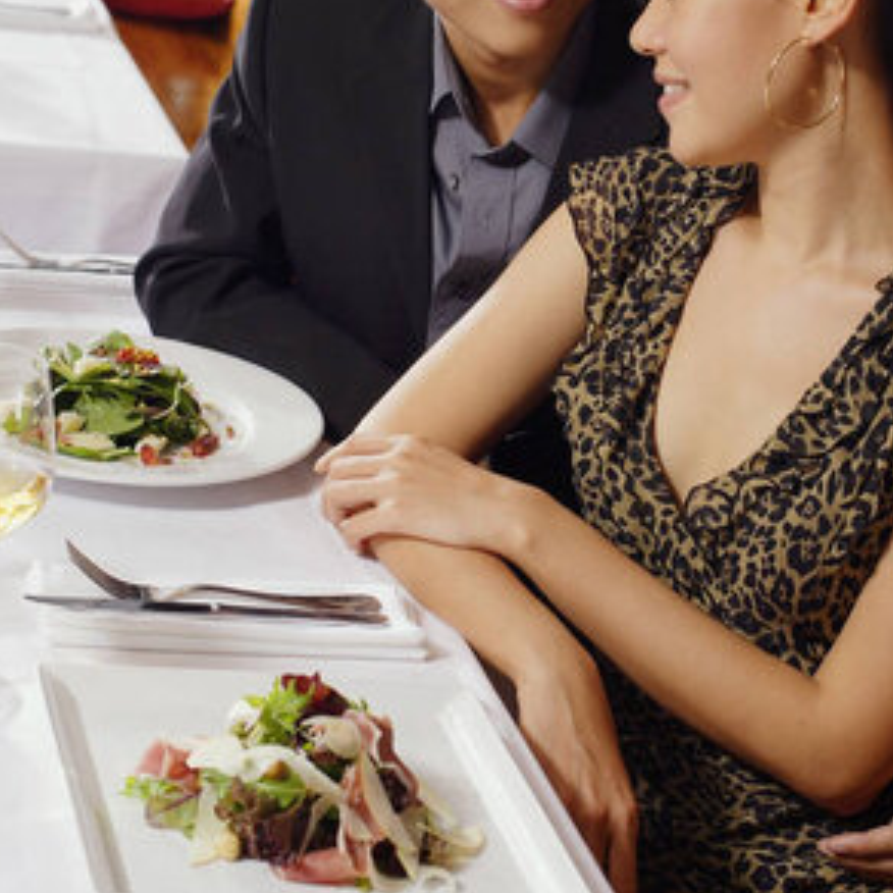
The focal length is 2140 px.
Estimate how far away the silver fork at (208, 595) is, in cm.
145.6
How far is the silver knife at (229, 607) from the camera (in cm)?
142.1
